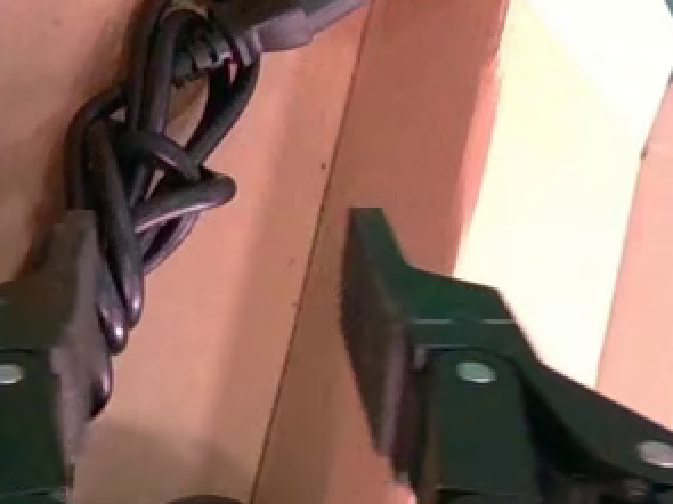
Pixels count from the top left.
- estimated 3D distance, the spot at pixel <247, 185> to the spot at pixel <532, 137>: 107 millimetres
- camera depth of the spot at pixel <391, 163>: 318 millimetres
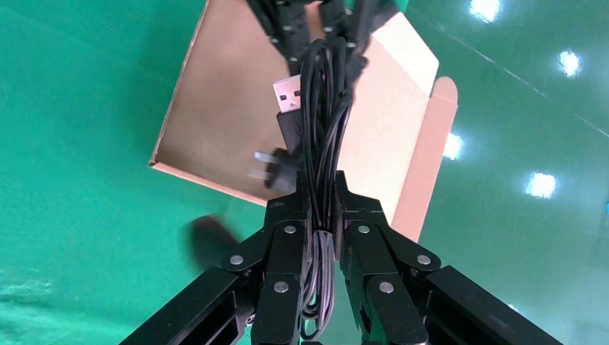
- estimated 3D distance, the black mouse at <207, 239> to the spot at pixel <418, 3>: 455 millimetres
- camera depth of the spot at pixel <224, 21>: 410 millimetres
